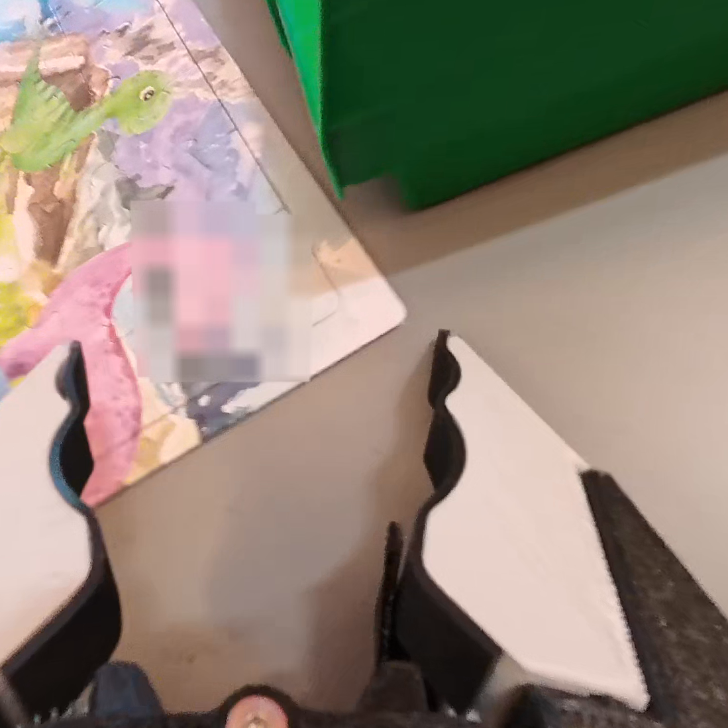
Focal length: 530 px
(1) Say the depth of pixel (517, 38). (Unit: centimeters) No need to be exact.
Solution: approximately 12 cm
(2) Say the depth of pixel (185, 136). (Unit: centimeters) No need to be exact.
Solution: approximately 21 cm
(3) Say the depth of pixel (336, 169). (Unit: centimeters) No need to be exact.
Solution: approximately 14 cm
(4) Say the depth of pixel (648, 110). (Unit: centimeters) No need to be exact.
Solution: approximately 16 cm
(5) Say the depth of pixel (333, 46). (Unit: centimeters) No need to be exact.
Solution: approximately 10 cm
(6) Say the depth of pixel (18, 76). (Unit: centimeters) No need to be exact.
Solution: approximately 25 cm
